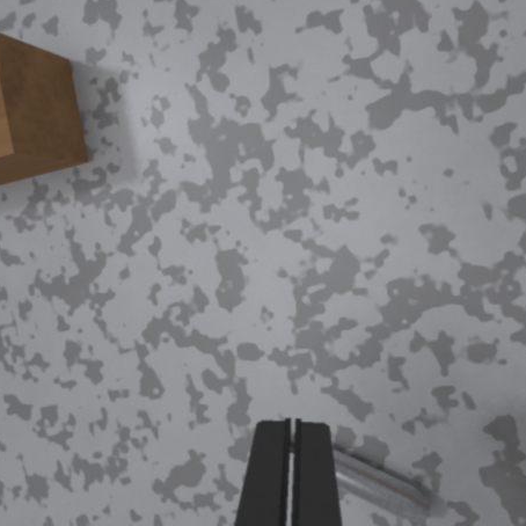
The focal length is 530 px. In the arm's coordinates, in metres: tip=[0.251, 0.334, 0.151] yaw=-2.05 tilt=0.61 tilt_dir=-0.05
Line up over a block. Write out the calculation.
Block: pixel (0, 114)
Spot straight below the gripper: (353, 352)
Error right in the picture ~ -0.107 m
Error up in the picture ~ 0.071 m
Picture right, in the arm's axes = (cos(yaw), sin(yaw)) = (cos(-2.05), sin(-2.05)) = (-0.461, -0.887)
Picture up, in the arm's axes = (-sin(yaw), cos(yaw)) = (0.887, -0.461)
Move = error right * picture right + error up * picture up = -0.107 * (-0.461, -0.887) + 0.071 * (0.887, -0.461) = (0.112, 0.062) m
Goal = tip + move = (0.251, 0.334) + (0.112, 0.062) = (0.363, 0.396) m
Length of the move = sqrt(0.112**2 + 0.062**2) = 0.128 m
Lined up already (within 0.02 m)? 0.128 >= 0.02, so no
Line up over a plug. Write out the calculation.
Plug: pixel (379, 488)
Spot straight below the gripper: (353, 352)
Error right in the picture ~ 0.012 m
Error up in the picture ~ -0.038 m
Picture right, in the arm's axes = (cos(yaw), sin(yaw)) = (cos(-2.05), sin(-2.05)) = (-0.461, -0.887)
Picture up, in the arm's axes = (-sin(yaw), cos(yaw)) = (0.887, -0.461)
Move = error right * picture right + error up * picture up = 0.012 * (-0.461, -0.887) + (-0.038) * (0.887, -0.461) = (-0.039, 0.007) m
Goal = tip + move = (0.251, 0.334) + (-0.039, 0.007) = (0.212, 0.341) m
Length of the move = sqrt((-0.039)**2 + 0.007**2) = 0.040 m
Lined up already (within 0.02 m)? 0.040 >= 0.02, so no
